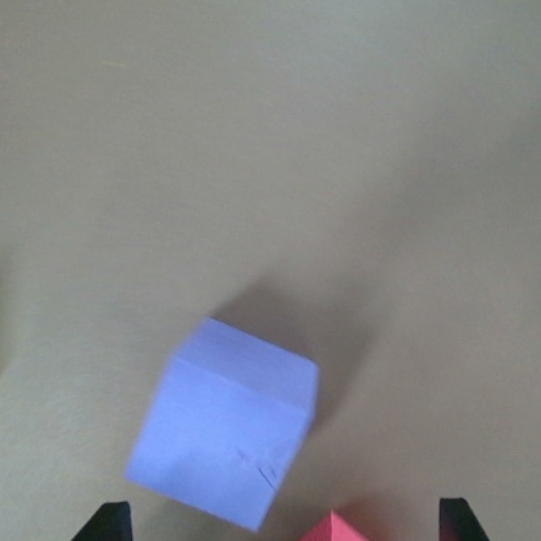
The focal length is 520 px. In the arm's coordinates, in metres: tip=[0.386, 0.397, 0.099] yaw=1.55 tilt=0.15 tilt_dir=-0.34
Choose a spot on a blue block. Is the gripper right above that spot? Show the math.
Blue block: pixel (231, 410)
Where the gripper would land: (297, 437)
Offset right in the image ~ -0.026 m
Offset up in the image ~ 0.011 m
Image right, in the arm's axes = (cos(yaw), sin(yaw)) = (cos(1.55), sin(1.55)) = (0.021, 1.000)
Image up, in the arm's axes = (-sin(yaw), cos(yaw)) = (-1.000, 0.021)
Move = offset right * image right + offset up * image up = -0.026 * (0.021, 1.000) + 0.011 * (-1.000, 0.021) = (-0.012, -0.026) m
Goal = tip + move = (0.386, 0.397) + (-0.012, -0.026) = (0.374, 0.371) m
Length of the move = sqrt((-0.012)**2 + (-0.026)**2) = 0.029 m
Lined up (within 0.02 m)? 0.029 >= 0.02, so no
